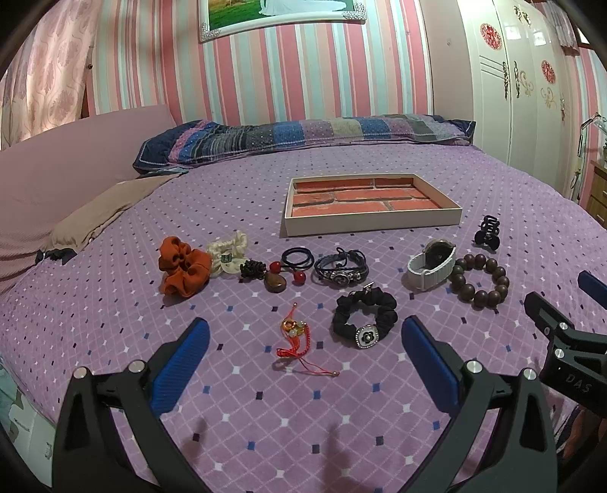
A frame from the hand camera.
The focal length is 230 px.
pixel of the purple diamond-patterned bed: (114,322)
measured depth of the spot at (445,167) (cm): 72
